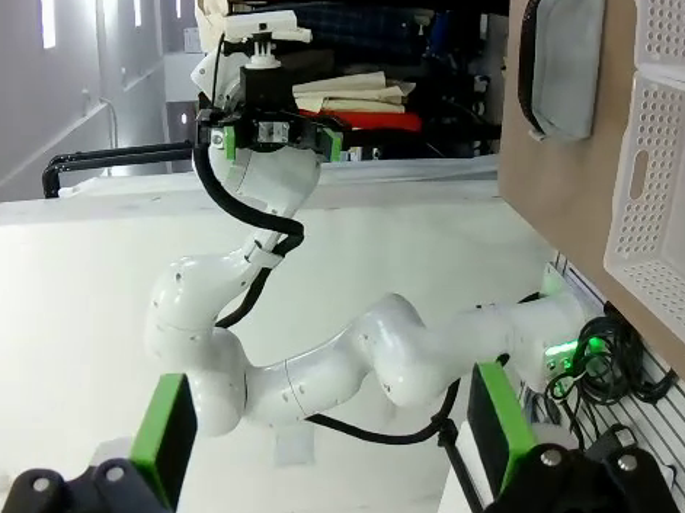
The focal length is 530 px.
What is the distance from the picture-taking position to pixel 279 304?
6.493ft

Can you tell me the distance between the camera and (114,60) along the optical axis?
4.040 meters

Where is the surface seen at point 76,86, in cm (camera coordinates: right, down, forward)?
(-185.6, -117.2, 322.7)

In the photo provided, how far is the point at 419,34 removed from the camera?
175.4cm

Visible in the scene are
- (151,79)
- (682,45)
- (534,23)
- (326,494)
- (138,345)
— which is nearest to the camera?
(682,45)

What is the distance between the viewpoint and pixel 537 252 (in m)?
2.066

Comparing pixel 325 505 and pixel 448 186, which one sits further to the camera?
pixel 325 505

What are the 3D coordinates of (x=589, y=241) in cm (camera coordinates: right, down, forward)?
(33.5, -1.7, 66.3)

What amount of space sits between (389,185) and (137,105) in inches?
145.55

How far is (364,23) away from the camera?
5.466 ft

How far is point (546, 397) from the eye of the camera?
0.918 meters

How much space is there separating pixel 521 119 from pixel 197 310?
0.590 metres

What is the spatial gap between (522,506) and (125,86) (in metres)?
5.007

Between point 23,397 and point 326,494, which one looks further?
point 326,494

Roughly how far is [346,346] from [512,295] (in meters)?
1.436

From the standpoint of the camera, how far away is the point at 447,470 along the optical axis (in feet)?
8.258

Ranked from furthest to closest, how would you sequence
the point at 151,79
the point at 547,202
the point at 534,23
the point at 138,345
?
the point at 151,79 → the point at 138,345 → the point at 547,202 → the point at 534,23

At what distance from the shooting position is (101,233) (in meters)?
1.780

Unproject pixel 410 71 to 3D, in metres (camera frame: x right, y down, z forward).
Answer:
(0.257, -0.683, 1.870)

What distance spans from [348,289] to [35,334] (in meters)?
1.308

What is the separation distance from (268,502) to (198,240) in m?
1.454

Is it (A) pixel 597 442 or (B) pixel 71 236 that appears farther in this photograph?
(B) pixel 71 236

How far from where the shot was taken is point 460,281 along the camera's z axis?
2.054 metres
